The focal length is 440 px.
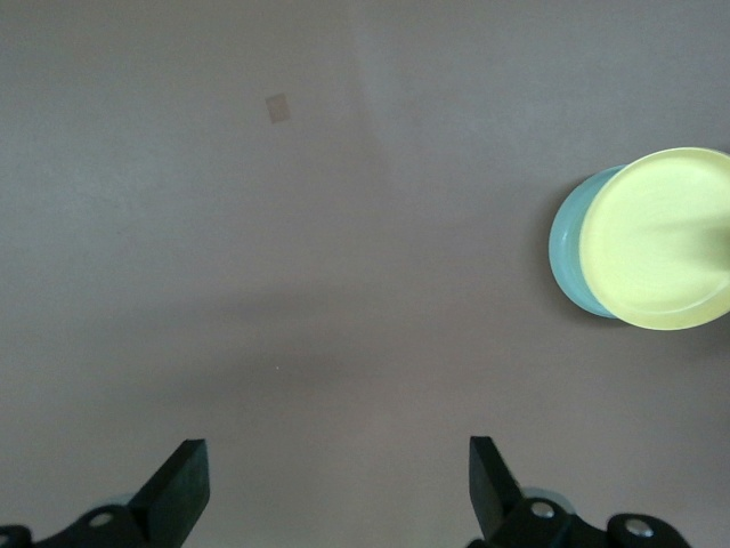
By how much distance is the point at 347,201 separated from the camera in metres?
0.52

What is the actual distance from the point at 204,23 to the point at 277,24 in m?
0.08

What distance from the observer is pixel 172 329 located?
22.25 inches

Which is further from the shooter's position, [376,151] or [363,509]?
[363,509]

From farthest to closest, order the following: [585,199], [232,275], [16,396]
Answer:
[16,396]
[232,275]
[585,199]

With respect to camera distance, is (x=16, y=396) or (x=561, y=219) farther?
(x=16, y=396)

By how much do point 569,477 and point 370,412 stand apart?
0.27 meters

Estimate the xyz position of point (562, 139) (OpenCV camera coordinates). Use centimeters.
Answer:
(22.0, -15.7, 49.7)

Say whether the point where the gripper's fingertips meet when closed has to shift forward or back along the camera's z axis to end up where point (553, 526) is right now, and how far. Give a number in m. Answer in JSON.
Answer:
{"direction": "back", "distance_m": 0.067}

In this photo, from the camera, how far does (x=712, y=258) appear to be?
46.0 centimetres

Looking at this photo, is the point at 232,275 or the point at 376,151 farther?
the point at 232,275

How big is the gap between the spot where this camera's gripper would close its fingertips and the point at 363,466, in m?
0.46

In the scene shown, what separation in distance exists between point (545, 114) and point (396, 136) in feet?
0.56

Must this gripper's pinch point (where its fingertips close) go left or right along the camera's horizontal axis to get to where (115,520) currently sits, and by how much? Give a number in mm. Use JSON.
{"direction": "left", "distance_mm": 49}

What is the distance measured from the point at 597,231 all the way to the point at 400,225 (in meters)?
0.21

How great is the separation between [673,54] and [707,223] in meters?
0.19

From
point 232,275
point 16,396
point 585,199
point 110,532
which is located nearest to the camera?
point 110,532

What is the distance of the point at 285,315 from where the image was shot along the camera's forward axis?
1.813 feet

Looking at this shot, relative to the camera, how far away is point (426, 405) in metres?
0.56

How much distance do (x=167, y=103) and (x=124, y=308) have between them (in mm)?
261

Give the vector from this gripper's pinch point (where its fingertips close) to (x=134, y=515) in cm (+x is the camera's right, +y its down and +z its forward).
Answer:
(-4.9, -0.2, -5.3)

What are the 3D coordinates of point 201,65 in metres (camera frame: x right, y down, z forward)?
(-0.193, -0.246, 0.506)

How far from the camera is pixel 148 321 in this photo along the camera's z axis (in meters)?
0.56

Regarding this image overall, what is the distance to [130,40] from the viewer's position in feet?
1.66

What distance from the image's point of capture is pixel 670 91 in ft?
1.58

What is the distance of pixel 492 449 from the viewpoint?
0.14m

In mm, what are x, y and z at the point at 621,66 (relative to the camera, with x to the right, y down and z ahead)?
(277, -233, 481)
